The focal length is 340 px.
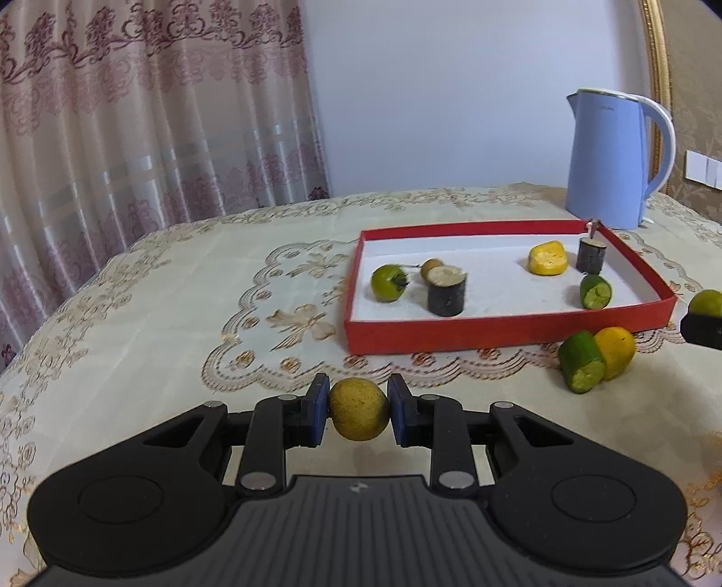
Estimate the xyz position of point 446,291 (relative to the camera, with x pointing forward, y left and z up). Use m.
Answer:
(0.273, -0.073, 0.007)

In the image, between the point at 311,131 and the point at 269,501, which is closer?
the point at 269,501

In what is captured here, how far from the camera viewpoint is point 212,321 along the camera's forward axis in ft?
1.081

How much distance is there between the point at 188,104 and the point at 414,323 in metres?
0.950

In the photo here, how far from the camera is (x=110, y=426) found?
0.211m

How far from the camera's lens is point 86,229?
59.1 centimetres

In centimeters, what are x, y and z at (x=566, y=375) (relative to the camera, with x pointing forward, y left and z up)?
(20.1, -14.5, -5.2)

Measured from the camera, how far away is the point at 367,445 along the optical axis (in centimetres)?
19.2

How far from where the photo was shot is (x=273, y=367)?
26.3cm

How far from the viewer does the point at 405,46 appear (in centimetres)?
95.1

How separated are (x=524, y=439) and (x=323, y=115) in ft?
4.586

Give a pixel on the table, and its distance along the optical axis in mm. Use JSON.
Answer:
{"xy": [158, 316], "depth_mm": 354}

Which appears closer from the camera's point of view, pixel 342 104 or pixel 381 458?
pixel 381 458

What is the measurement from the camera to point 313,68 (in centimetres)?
110.8

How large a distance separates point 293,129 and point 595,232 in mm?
1174

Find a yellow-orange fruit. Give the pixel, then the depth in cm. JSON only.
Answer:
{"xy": [616, 345], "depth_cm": 19.9}

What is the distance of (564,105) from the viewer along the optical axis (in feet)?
2.804

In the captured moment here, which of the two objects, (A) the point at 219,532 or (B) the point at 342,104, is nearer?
(A) the point at 219,532

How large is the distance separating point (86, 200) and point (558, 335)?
938 mm
